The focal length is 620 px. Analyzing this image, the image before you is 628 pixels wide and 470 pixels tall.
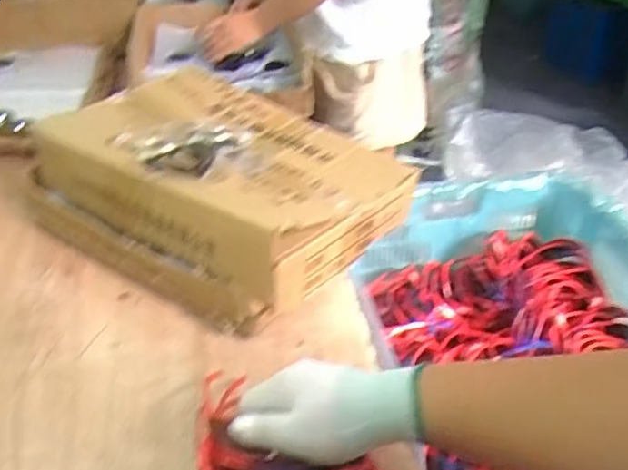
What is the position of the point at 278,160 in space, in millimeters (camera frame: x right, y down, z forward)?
(-45, -95, 787)

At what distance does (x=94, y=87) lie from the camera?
1.19m

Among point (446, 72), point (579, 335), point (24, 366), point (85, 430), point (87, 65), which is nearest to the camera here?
point (85, 430)

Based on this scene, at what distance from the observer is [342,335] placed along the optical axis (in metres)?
0.69

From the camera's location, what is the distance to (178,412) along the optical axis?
59.9 cm

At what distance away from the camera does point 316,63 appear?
122.3cm

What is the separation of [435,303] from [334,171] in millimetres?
308

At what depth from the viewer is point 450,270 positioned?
3.477ft

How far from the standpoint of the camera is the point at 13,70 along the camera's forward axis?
1.15m

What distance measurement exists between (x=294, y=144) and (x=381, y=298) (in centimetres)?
34.9

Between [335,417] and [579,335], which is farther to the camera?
[579,335]

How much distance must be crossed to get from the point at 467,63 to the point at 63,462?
1.97 m

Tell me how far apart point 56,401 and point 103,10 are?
86.4 cm

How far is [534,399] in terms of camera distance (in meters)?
0.40

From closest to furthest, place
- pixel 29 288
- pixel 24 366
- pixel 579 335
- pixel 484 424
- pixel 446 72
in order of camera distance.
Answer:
pixel 484 424, pixel 24 366, pixel 29 288, pixel 579 335, pixel 446 72

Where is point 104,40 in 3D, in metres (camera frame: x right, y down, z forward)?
(-0.427, -0.398, 1.277)

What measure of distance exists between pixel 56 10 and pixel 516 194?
0.94 m

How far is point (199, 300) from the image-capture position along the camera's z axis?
68.0cm

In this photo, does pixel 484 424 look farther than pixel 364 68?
No

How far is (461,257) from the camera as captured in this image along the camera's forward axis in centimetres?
106.8

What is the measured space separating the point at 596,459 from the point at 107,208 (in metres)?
0.57

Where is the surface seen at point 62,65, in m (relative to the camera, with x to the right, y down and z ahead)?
(-0.468, -0.315, 1.166)

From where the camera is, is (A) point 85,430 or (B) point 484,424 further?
(A) point 85,430
